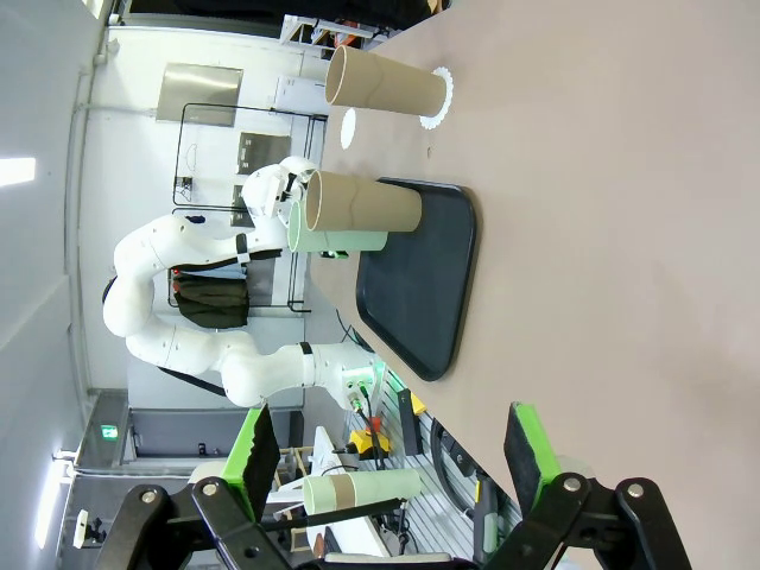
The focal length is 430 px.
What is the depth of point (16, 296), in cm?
229.1
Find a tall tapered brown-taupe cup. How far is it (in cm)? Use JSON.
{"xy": [365, 80], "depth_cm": 50.6}
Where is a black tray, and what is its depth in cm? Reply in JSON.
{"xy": [412, 282], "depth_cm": 64.6}
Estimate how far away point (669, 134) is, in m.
0.264
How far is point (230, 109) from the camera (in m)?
3.774
